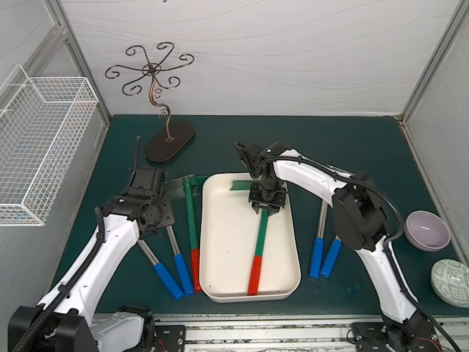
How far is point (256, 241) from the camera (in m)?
0.90
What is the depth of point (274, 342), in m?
0.77
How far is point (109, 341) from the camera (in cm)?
52.2
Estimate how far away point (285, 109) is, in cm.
123.2
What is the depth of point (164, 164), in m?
1.12
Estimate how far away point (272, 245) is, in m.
0.91
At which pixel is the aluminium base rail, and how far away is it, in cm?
(215, 338), 76.4 cm
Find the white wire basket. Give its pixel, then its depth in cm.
(10, 166), 69.9 cm
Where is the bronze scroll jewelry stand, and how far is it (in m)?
(166, 142), 1.141 m
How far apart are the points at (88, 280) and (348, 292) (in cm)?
65.8
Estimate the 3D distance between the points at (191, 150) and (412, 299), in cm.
79.7
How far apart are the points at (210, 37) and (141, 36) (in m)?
0.22
